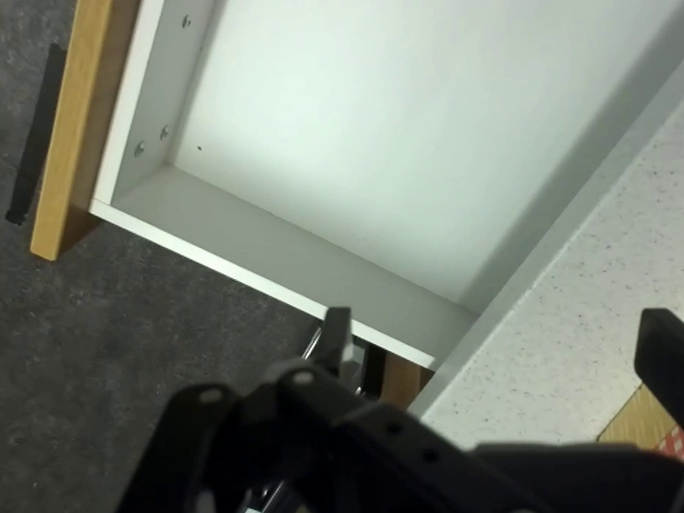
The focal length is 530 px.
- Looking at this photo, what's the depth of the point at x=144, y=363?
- 1608 mm.
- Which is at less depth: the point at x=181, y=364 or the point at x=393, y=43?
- The point at x=393, y=43.
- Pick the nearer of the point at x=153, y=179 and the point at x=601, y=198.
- The point at x=601, y=198.
